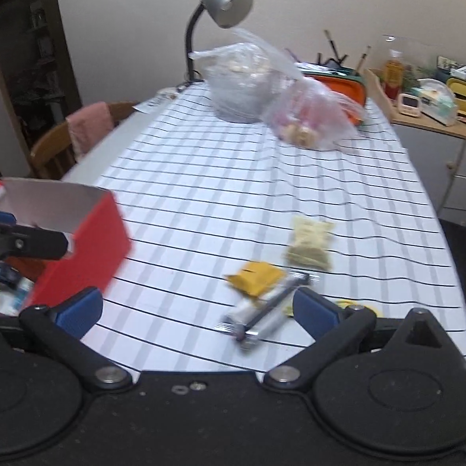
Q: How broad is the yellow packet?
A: approximately 56 millimetres
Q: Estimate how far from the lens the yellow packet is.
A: approximately 347 millimetres
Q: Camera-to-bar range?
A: approximately 311 millimetres
